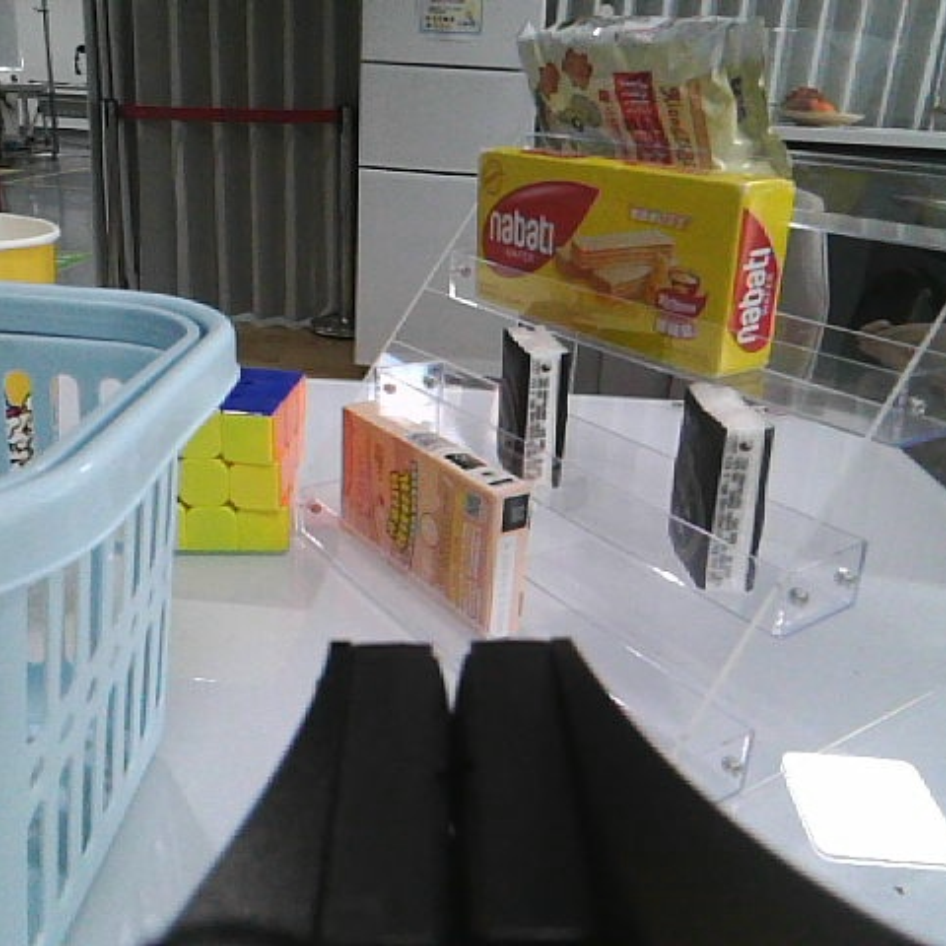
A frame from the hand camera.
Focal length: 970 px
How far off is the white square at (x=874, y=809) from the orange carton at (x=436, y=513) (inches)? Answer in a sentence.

As the crow flies, the orange carton at (x=436, y=513) to the white square at (x=874, y=809) is 9.5 inches.

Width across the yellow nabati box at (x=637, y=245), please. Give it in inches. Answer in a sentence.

The yellow nabati box at (x=637, y=245) is roughly 3.5 inches across.

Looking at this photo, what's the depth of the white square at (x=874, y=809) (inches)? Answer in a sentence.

Measured from the camera, the white square at (x=874, y=809) is 15.9 inches away.

